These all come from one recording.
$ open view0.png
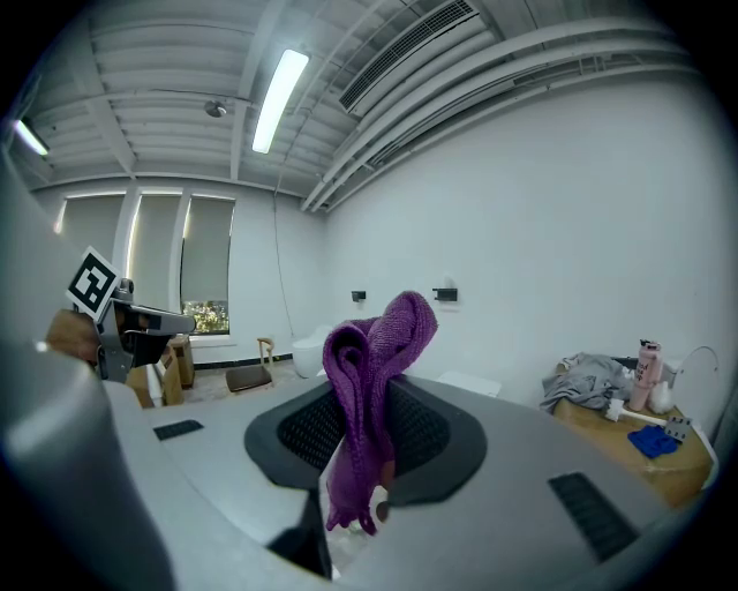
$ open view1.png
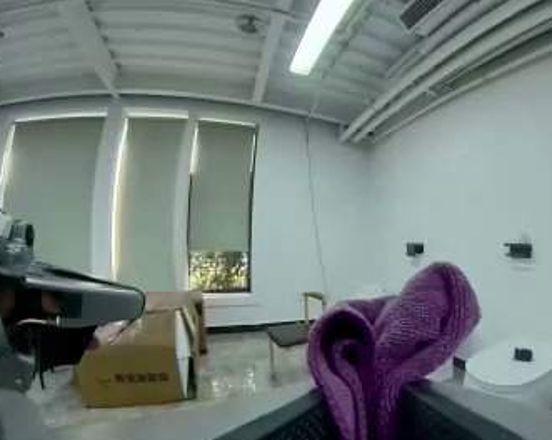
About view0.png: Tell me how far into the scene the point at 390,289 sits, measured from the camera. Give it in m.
1.79 m

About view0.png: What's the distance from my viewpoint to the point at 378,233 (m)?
1.92 m

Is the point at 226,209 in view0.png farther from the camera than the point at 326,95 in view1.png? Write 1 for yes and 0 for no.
0

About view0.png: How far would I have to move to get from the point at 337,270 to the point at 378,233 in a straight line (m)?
1.02 m

